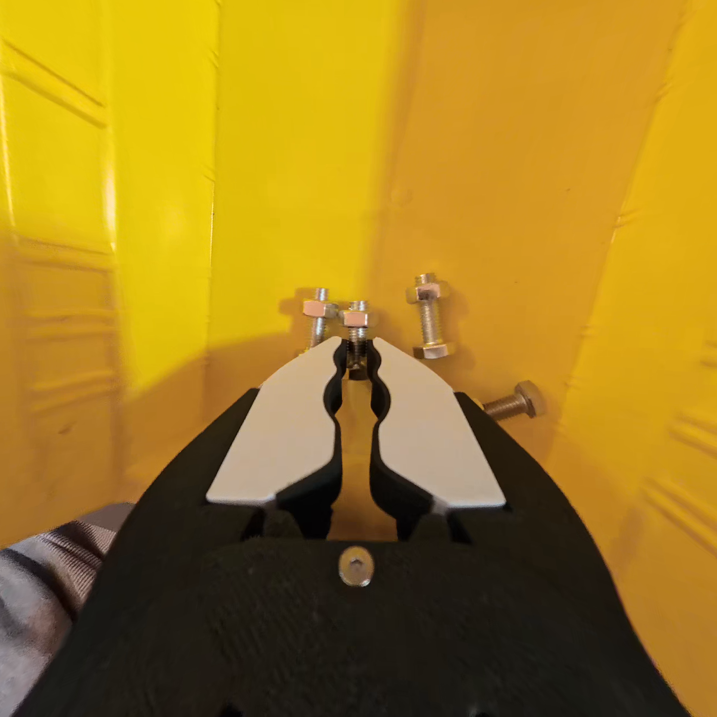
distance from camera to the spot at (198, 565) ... 5.0 cm
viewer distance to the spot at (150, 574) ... 5.2 cm
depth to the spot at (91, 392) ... 11.1 cm
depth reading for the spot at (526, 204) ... 12.9 cm
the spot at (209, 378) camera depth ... 16.9 cm
